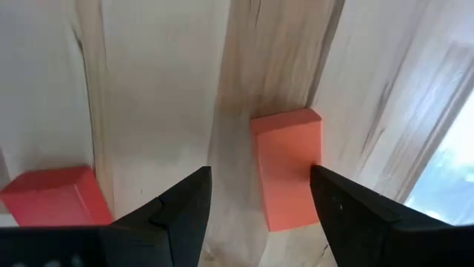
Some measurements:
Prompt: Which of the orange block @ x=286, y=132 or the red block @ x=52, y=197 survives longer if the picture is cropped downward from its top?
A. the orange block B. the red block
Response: B

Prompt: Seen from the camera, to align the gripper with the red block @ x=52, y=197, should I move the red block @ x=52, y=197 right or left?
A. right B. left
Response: A

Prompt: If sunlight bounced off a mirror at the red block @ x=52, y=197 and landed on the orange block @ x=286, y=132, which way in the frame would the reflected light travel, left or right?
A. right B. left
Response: A

